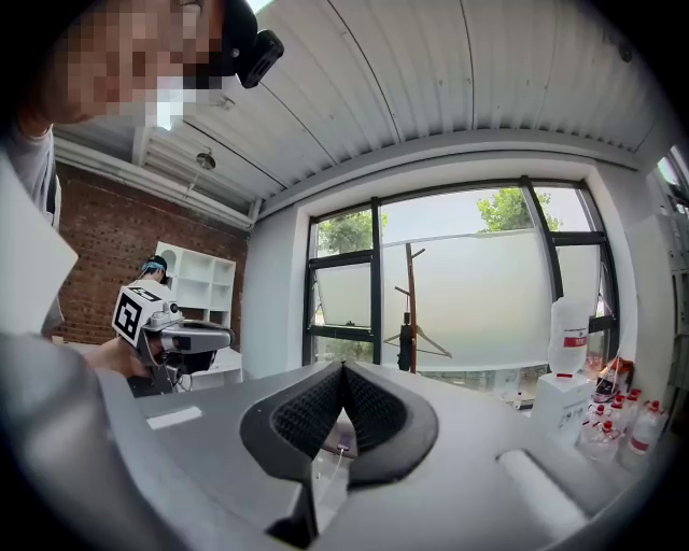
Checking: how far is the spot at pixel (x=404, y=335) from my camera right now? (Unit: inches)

roughly 32.9 in

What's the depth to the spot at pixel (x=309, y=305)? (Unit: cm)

roughly 196.6 cm

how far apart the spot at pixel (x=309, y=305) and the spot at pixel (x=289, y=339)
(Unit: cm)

roughly 47.9 cm

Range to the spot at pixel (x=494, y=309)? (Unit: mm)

roughly 1120 mm

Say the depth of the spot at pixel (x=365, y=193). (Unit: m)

roughly 1.698 m

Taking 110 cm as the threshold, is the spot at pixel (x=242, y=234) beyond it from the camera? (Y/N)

Y

